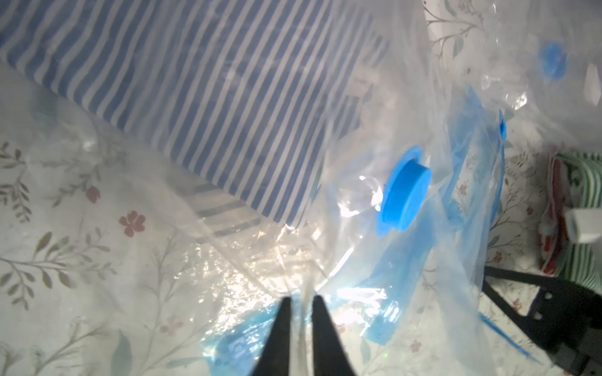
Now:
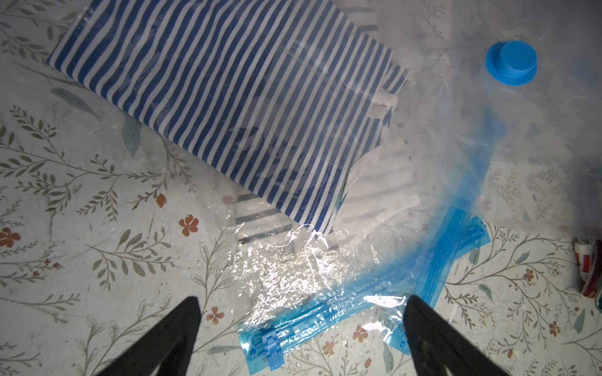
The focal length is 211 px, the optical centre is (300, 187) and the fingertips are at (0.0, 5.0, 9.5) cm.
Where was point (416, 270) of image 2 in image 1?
[395, 261]
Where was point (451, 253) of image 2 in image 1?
[429, 241]
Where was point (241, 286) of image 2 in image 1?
[203, 290]
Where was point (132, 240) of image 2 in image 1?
[55, 245]
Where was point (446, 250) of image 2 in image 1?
[426, 238]
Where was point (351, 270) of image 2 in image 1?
[329, 265]
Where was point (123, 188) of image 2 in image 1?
[36, 180]
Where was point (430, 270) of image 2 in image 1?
[408, 260]
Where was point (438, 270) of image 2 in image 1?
[416, 258]
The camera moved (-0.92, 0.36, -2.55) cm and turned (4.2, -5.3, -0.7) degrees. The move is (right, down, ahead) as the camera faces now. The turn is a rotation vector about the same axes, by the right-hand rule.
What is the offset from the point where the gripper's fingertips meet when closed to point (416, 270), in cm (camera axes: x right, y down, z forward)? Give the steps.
In image 1: (395, 261)
Lens distortion: small
With the camera's turn undone = (395, 261) rotated by (-4.2, 5.3, 0.7) degrees = (422, 284)
Disparity in y = 284 - 270 = 14 px
Pixels from centre = 284 - 187 = 97 px
Depth = (focal length × move down - pixels from centre × move ahead) / disparity = (211 × 0.36 - 97 × (-2.55)) / 14 = (75.96 - (-247.35)) / 14 = 323.31 / 14 = 23.1 cm
Right of the camera ≈ 12.7 cm
Down from the camera ≈ 8.6 cm
From the fingertips = (right, down, depth) - fingertips = (12.7, 8.6, 23.1) - (0.0, 5.0, 9.5) = (12.7, 3.6, 13.6) cm
Between the fingers? no
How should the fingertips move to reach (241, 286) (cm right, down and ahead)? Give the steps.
In image 1: (203, 290)
Lens distortion: small
With the camera's turn undone = (203, 290) rotated by (-4.2, 5.3, 0.7) degrees = (221, 304)
Disparity in x = 221 - 241 = -20 px
Pixels from centre = 221 - 300 = -79 px
Depth = (focal length × move right - pixels from centre × move ahead) / disparity = (211 × (-0.92) - (-79) × (-2.55)) / (-20) = (-194.12 - 201.45) / (-20) = -395.57 / (-20) = 19.8 cm
Right of the camera ≈ -5.5 cm
Down from the camera ≈ 8.7 cm
From the fingertips = (right, down, depth) - fingertips = (-5.5, 8.7, 19.8) - (0.0, 5.0, 9.5) = (-5.5, 3.7, 10.3) cm
Between the fingers? no
